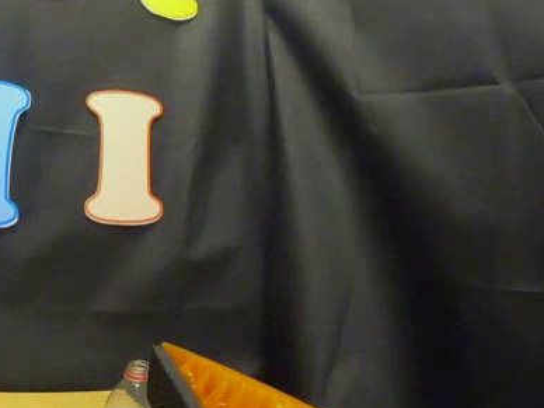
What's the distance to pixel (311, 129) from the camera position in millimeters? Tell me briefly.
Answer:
Estimated at 1036 millimeters.
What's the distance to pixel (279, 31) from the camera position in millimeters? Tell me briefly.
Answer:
Estimated at 1108 millimeters.
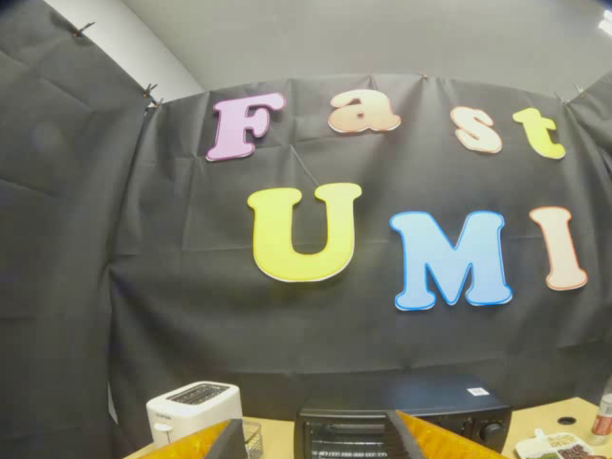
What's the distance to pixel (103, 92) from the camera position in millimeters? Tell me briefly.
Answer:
Estimated at 1043 millimeters.
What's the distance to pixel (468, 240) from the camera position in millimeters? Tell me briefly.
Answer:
Estimated at 827 millimeters.
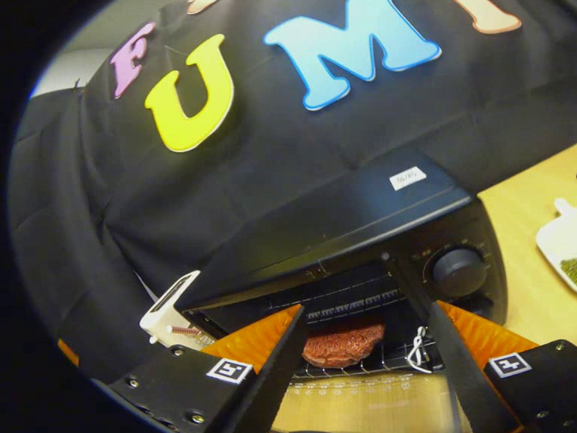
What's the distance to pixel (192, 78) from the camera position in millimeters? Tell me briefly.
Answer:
Estimated at 521 millimeters.
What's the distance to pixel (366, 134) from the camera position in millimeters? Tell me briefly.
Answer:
Estimated at 431 millimeters.
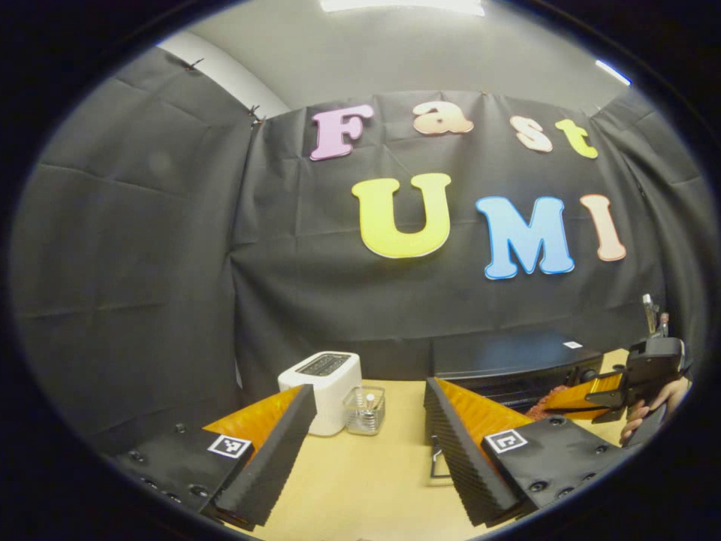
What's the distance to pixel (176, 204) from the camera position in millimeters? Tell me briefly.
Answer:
Estimated at 640 millimeters.
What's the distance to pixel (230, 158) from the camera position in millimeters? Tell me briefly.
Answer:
Estimated at 885 millimeters.
